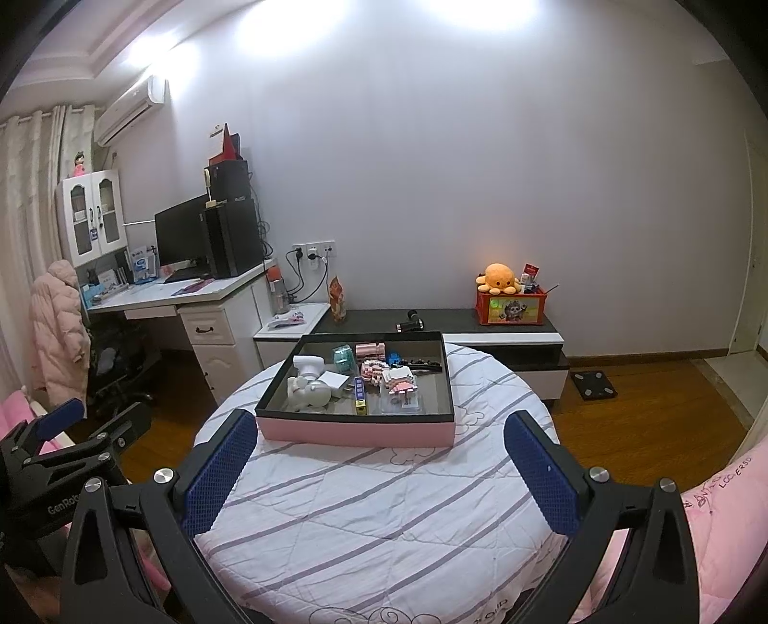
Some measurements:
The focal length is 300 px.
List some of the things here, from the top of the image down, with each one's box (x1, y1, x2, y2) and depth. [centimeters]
- black computer monitor: [155, 194, 208, 266], 141.5 cm
- black computer tower: [201, 199, 264, 279], 127.1 cm
- white desk: [88, 260, 275, 405], 117.7 cm
- orange octopus plush: [476, 264, 523, 295], 124.9 cm
- red toy box: [476, 288, 547, 325], 127.2 cm
- white desk: [253, 302, 330, 368], 137.8 cm
- pink storage box: [256, 332, 455, 448], 35.9 cm
- black bathroom scale: [570, 371, 618, 400], 136.8 cm
- white game controller: [287, 376, 332, 409], 44.7 cm

